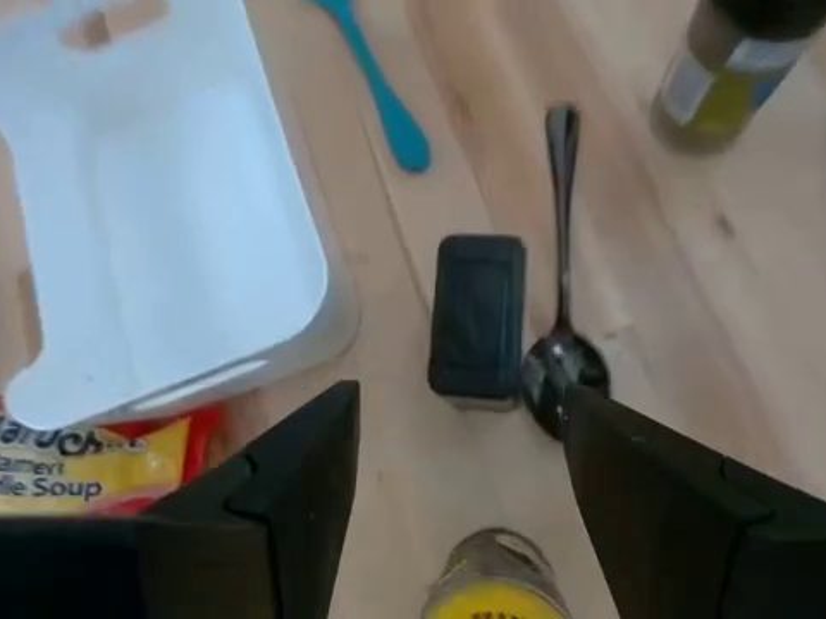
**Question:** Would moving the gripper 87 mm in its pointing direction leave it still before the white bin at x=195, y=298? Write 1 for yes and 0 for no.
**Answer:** 1

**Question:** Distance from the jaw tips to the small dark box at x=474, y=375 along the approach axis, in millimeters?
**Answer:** Approx. 73 mm

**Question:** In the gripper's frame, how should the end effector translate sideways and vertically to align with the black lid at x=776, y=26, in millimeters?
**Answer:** 115 mm to the right, then 80 mm up

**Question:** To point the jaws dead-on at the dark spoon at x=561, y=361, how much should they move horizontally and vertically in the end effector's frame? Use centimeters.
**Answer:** 5.6 cm to the right, then 5.3 cm down

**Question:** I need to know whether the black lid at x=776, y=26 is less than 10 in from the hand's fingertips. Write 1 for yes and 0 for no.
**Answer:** 1

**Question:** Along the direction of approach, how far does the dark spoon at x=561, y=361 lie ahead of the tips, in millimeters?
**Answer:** Approx. 129 mm

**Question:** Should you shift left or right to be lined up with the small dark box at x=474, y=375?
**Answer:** Right

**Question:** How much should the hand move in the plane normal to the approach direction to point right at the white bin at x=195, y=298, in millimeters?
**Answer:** 128 mm to the left, then 44 mm down

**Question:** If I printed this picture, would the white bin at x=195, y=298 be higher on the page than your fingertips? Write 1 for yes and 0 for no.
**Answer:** 1

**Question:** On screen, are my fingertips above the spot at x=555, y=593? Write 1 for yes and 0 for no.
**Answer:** 1

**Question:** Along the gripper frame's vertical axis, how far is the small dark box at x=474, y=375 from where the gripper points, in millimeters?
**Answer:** 31 mm down

